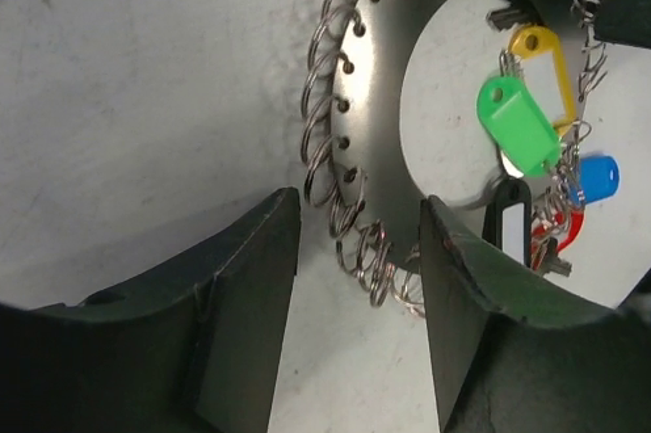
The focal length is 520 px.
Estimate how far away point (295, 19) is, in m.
0.142
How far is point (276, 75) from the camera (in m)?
0.142
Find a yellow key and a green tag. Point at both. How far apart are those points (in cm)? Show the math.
Yellow key: pixel (536, 45), depth: about 20.9 cm
Green tag: pixel (509, 112), depth: about 20.4 cm
Offset across the image: about 3.0 cm
Depth offset = 20.9 - 20.4 = 0.5 cm
Straight-line distance = sqrt(offset across the image^2 + depth offset^2) = sqrt(3.0^2 + 0.5^2) = 3.0 cm
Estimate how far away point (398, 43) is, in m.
0.163
